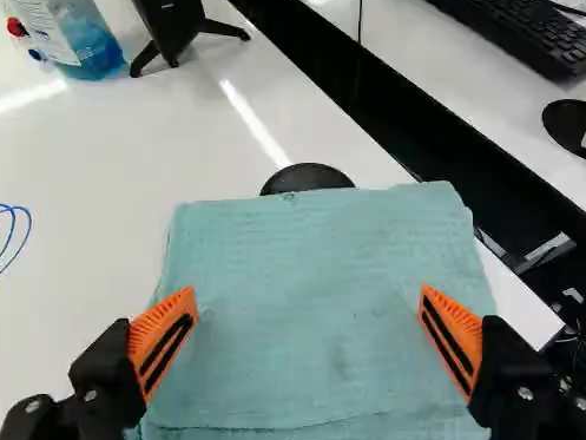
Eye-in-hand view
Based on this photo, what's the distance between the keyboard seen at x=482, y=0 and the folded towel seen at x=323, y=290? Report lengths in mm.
426 millimetres
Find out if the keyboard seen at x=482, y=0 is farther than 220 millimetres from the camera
Yep
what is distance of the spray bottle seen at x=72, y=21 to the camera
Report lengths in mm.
299 millimetres
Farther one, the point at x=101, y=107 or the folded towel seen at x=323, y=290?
The point at x=101, y=107
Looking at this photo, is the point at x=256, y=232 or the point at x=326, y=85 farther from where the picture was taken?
The point at x=326, y=85
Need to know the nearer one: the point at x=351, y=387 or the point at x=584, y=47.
The point at x=351, y=387
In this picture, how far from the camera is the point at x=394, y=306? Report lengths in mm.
182 millimetres
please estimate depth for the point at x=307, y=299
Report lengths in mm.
189 millimetres
